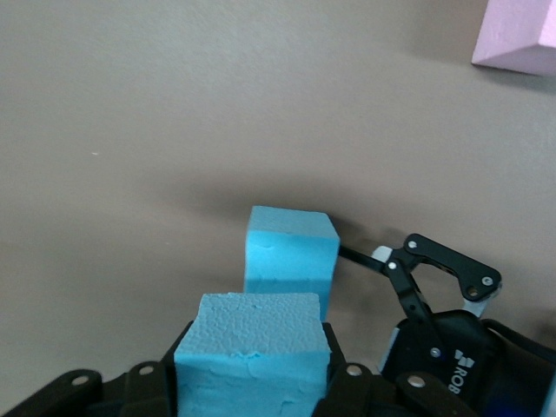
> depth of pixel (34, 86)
Approx. 9.4 inches.
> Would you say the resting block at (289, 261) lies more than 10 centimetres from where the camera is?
Yes.
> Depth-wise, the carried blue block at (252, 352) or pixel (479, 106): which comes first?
The carried blue block at (252, 352).
